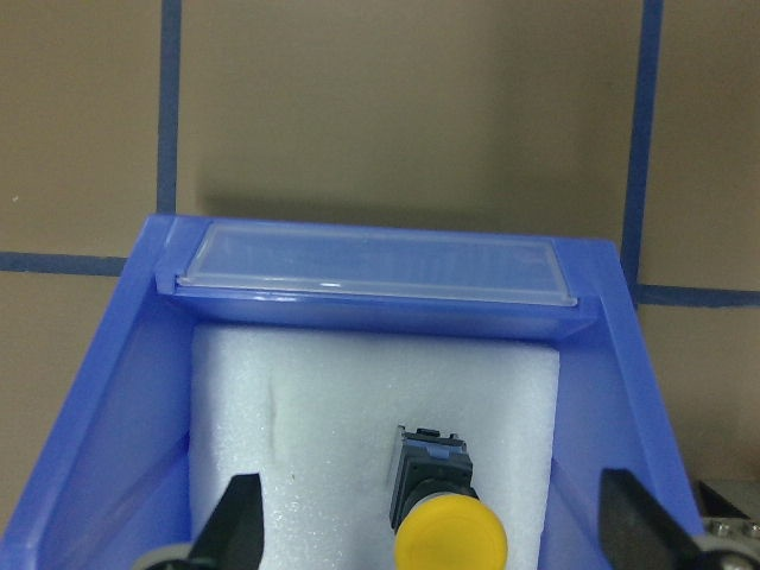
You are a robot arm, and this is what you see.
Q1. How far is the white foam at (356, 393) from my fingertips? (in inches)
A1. 4.0 inches

